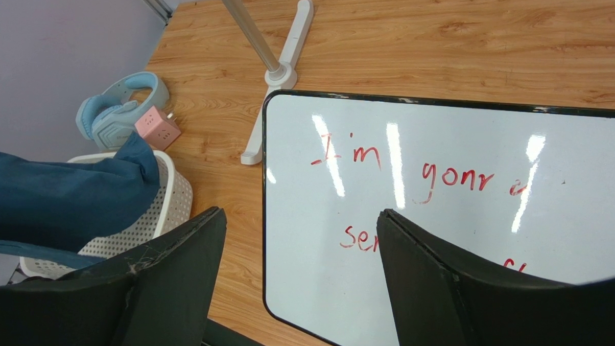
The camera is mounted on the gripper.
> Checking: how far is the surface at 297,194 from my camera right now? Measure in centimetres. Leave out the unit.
37.6
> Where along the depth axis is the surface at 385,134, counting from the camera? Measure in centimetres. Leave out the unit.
31.0
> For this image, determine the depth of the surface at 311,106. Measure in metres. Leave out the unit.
0.342
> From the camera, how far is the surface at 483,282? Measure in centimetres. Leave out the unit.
6.3
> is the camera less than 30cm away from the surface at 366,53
no
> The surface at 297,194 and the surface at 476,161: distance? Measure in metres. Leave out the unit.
0.185
